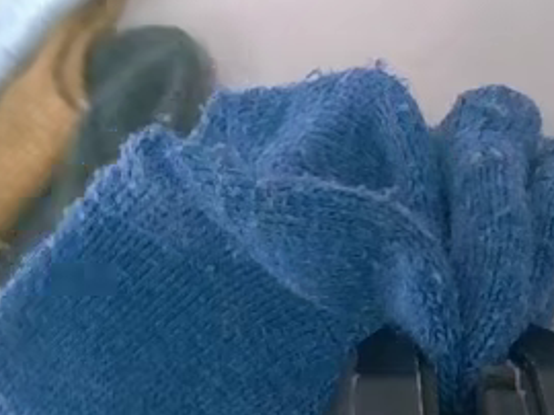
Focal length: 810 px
Seen from the camera, the point at (x=448, y=204) lies at a depth of 0.093 metres.
In camera coordinates, the point at (x=518, y=116) has a depth of 0.099 metres.
The depth of the point at (x=370, y=105) is 0.106 metres.
The camera's distance to the point at (x=1, y=157) is greater than its distance to the point at (x=458, y=296) by 0.159 metres.
From the lens, the point at (x=11, y=368) is about 0.123 metres away.
The point at (x=204, y=5) has a depth from the camera of 0.248 metres.
The distance of the point at (x=448, y=204) from the point at (x=1, y=157) is about 0.179 metres.
